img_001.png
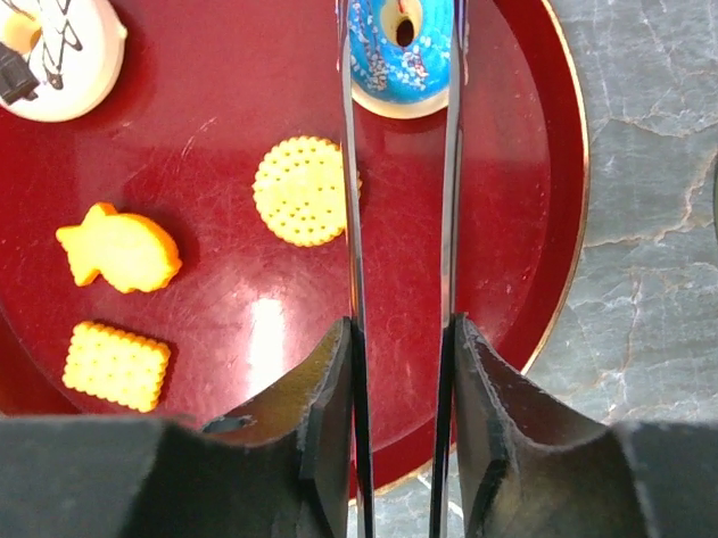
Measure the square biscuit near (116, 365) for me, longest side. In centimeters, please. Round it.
~5 cm.
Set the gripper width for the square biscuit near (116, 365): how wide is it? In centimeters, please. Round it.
~3 cm.
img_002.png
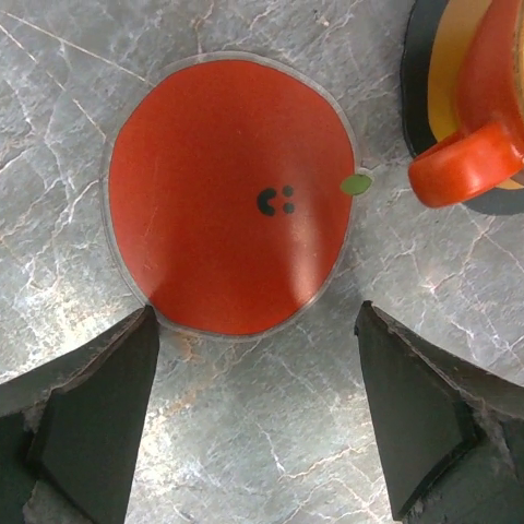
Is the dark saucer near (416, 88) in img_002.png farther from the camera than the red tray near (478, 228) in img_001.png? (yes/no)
No.
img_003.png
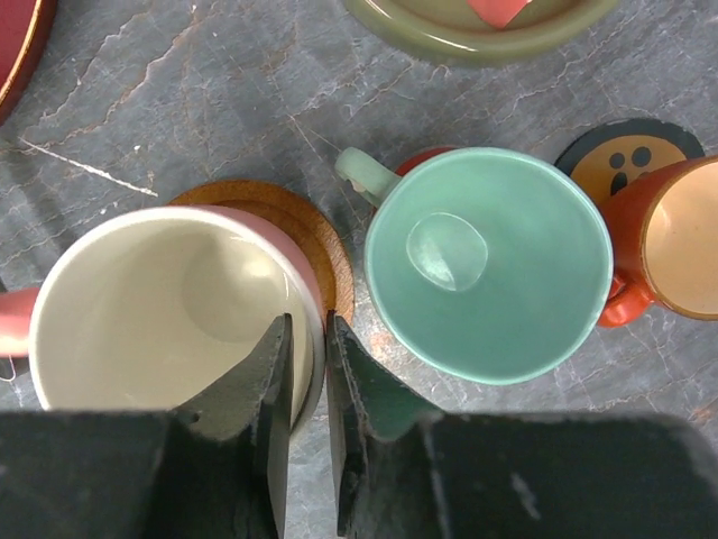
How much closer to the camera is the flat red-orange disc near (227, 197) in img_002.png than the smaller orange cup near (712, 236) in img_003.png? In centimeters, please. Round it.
4 cm.
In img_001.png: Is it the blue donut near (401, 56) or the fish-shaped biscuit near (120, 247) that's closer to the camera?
The blue donut.
